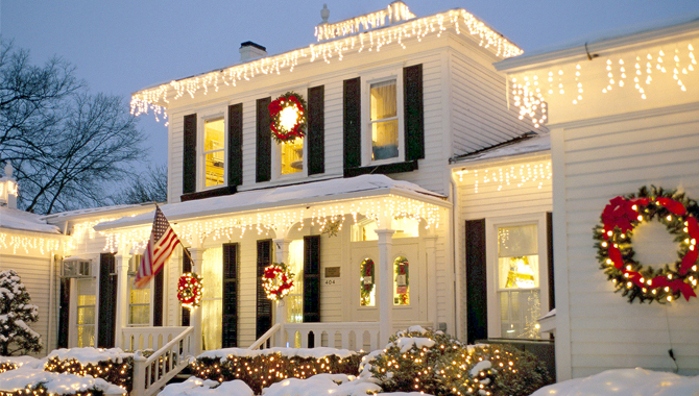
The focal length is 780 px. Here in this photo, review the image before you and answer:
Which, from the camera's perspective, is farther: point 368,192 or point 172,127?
point 172,127

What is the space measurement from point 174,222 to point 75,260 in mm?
4431

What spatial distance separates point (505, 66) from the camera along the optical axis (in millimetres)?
8086

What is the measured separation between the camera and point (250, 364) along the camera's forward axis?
11.9m

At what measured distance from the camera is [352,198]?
11844mm

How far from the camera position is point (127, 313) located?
1641 cm

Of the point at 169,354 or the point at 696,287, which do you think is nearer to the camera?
the point at 696,287

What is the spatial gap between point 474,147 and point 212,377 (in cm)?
591

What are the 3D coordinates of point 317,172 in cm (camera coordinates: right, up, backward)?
(-59, 47, -1447)

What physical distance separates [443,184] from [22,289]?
9910 millimetres

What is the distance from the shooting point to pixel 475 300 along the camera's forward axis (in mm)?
12586

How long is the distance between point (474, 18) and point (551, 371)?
6.71 m

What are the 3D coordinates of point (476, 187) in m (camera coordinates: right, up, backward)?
(2.08, 0.18, -12.81)

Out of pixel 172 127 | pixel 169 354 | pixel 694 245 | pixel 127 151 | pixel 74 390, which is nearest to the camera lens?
pixel 694 245

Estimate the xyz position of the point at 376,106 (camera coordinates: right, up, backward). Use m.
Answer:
(0.48, 1.65, -14.10)

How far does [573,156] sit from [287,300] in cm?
776

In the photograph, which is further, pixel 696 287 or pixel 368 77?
pixel 368 77

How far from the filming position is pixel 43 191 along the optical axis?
28.3 m

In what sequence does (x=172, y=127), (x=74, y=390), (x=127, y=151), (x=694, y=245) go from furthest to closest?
(x=127, y=151) > (x=172, y=127) > (x=74, y=390) > (x=694, y=245)

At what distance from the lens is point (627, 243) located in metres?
7.49

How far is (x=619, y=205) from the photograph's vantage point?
7543mm

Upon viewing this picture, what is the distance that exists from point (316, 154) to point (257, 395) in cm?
489

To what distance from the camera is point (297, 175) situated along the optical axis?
14797 mm
